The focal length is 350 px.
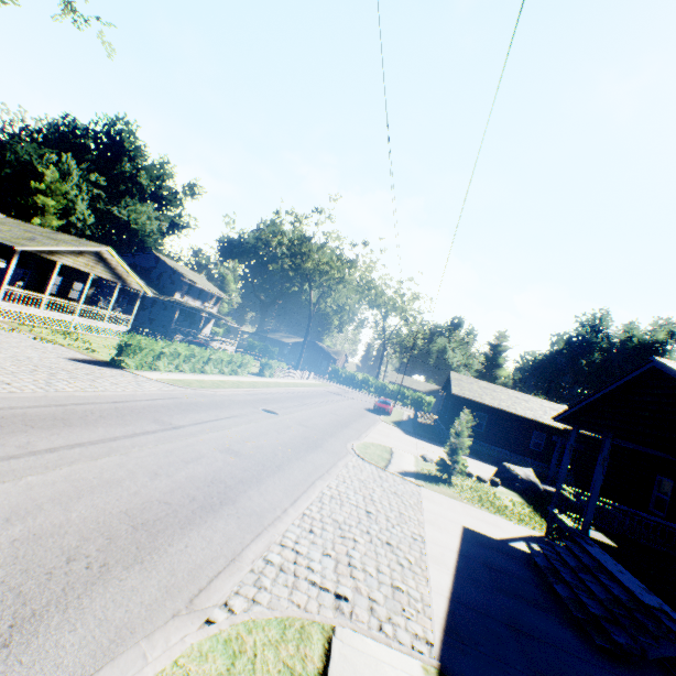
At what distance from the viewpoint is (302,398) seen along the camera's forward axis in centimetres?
3061

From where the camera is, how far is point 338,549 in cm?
774

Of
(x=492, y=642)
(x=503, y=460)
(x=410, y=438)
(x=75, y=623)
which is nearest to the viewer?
(x=75, y=623)

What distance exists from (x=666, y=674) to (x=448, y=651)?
17.4 feet

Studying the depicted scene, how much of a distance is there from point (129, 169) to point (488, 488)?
65.3 m

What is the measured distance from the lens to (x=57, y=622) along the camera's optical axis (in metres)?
4.21

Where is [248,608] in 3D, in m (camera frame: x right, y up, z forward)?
(-1.34, -4.07, 5.34)

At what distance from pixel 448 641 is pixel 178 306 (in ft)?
131

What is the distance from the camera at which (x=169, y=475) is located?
8737 mm

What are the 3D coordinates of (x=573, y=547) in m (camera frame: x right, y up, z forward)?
(6.95, -6.20, 10.40)

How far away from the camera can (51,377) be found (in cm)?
1333

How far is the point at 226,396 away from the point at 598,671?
18.3m

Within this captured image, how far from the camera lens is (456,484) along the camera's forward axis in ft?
56.3

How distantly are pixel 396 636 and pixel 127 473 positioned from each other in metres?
6.50

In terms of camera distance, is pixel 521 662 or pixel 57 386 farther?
pixel 57 386

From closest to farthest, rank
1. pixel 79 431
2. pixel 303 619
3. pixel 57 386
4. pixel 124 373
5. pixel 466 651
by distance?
1. pixel 303 619
2. pixel 466 651
3. pixel 79 431
4. pixel 57 386
5. pixel 124 373

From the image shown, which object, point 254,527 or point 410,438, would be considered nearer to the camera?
point 254,527

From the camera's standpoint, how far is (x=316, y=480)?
38.2 feet

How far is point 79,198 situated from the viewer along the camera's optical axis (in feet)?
158

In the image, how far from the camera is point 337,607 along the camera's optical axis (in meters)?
5.94

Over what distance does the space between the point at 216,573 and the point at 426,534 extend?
6593 millimetres

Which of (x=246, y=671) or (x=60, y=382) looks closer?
(x=246, y=671)

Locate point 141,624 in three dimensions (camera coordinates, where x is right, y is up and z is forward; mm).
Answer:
(-2491, -3647, 4520)
